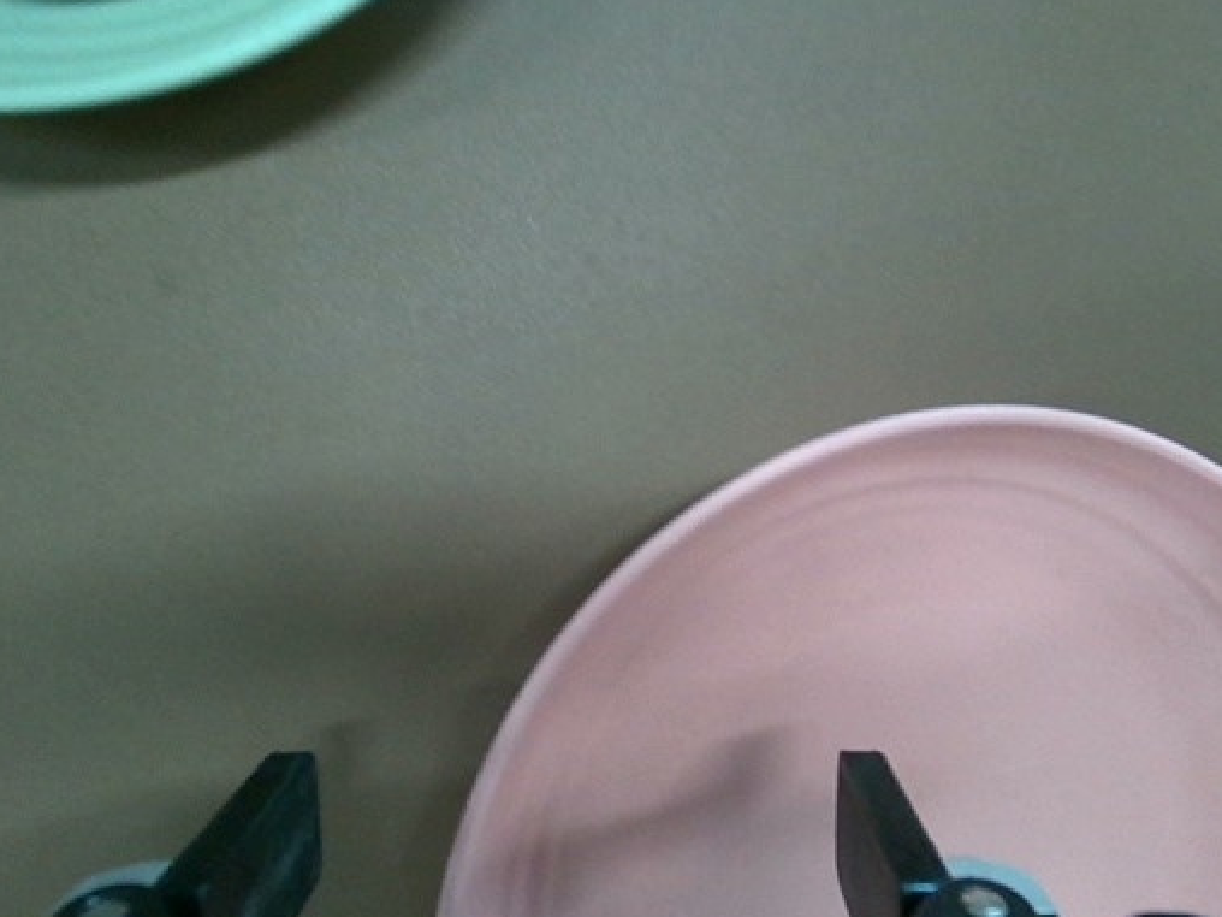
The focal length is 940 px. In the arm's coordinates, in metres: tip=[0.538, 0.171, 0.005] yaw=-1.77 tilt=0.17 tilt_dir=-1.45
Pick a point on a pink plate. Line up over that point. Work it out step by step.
Pink plate: pixel (1124, 689)
Spot straight below the gripper: (576, 764)
Error right in the image: about 0.117 m
Error up in the image: about 0.002 m
Image right, in the arm's axes = (cos(yaw), sin(yaw)) = (cos(-1.77), sin(-1.77)) = (-0.198, -0.980)
Image up, in the arm's axes = (-sin(yaw), cos(yaw)) = (0.980, -0.198)
Move = error right * image right + error up * image up = 0.117 * (-0.198, -0.980) + 0.002 * (0.980, -0.198) = (-0.021, -0.115) m
New position = tip + move = (0.538, 0.171) + (-0.021, -0.115) = (0.517, 0.056) m
Distance to move = sqrt((-0.021)^2 + (-0.115)^2) = 0.117 m
Lined up before moving (within 0.02 m)? 0.117 >= 0.02, so no
